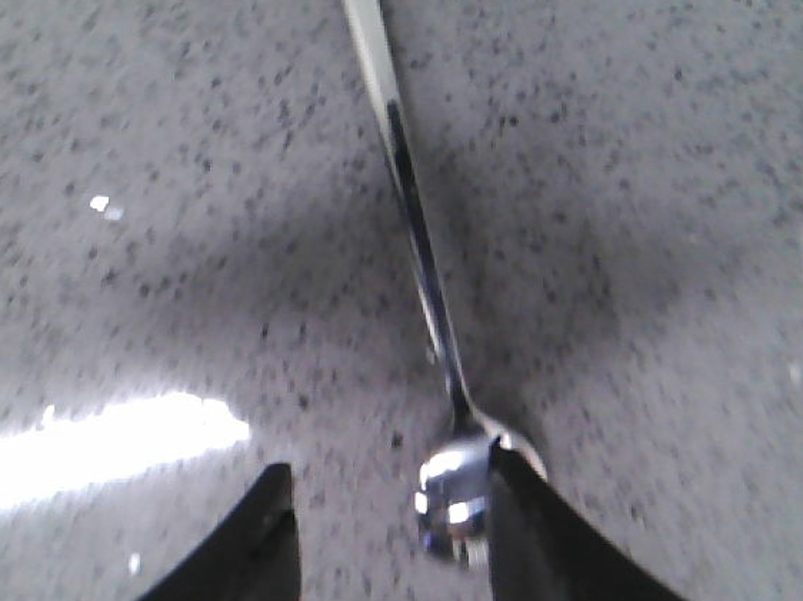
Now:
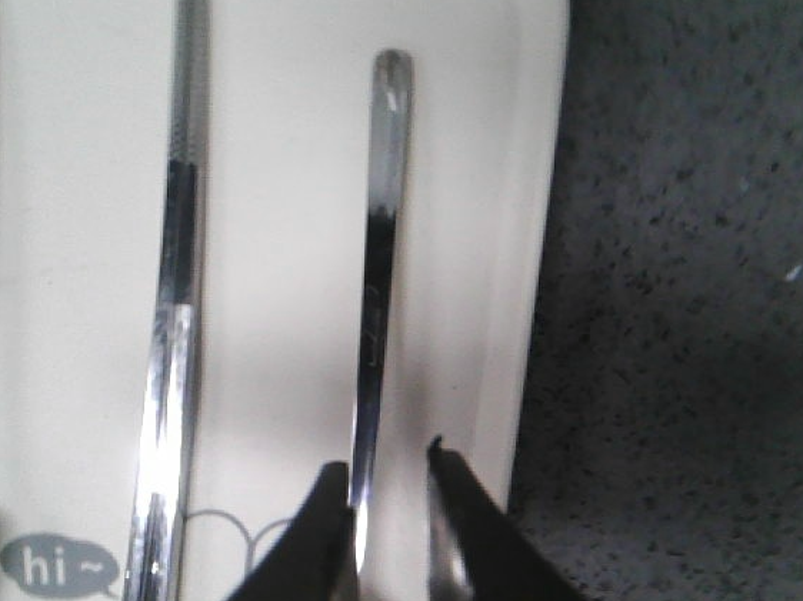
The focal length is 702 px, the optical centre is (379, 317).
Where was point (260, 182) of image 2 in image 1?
out of view
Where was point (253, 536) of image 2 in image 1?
out of view
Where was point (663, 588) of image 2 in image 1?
out of view
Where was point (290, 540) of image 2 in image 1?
on the gripper
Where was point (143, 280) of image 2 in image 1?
out of view
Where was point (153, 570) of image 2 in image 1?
out of view
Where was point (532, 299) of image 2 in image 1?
out of view
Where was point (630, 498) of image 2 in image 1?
out of view
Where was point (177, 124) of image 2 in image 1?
out of view
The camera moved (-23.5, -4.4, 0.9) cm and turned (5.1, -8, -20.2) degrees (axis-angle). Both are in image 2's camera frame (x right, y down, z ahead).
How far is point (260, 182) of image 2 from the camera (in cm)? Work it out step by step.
Match in image 1: out of view, so can't triangulate
Depth by eye ≈ 17.8 cm
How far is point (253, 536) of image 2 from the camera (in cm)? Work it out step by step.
Match in image 1: out of view, so can't triangulate
Depth by eye ≈ 18.5 cm
